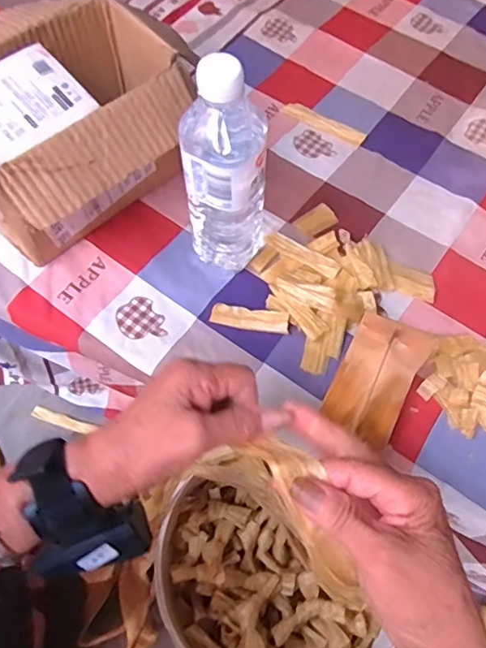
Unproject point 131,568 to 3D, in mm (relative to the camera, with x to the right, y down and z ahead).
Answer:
(-147, 325, 720)

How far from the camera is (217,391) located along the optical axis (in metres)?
0.342

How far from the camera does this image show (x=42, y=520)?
1.017 ft

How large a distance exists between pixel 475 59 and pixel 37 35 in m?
0.546

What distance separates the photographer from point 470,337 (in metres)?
0.496

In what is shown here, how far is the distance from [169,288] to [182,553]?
0.269 m

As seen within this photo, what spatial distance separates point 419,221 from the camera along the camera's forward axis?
567 mm

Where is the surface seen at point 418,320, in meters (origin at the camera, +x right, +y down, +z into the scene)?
(0.170, -0.004, 0.509)

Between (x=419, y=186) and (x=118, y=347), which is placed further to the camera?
(x=419, y=186)

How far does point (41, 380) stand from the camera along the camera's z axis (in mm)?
785

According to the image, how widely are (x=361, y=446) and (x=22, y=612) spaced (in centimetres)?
47.1

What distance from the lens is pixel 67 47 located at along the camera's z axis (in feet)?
1.758

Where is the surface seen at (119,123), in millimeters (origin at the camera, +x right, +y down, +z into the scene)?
(-102, -168, 451)

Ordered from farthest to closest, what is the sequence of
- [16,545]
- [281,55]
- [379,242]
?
[281,55]
[379,242]
[16,545]

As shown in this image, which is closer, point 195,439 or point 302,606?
point 195,439

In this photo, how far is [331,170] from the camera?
603 millimetres

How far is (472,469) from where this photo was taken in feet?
1.439

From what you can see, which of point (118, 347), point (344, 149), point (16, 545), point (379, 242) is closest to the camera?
point (16, 545)

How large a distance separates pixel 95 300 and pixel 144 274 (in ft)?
0.177

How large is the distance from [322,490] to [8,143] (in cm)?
35.7

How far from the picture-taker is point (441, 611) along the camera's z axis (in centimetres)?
26.2

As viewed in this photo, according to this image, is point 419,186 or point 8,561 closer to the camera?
point 8,561

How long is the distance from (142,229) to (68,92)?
0.167m
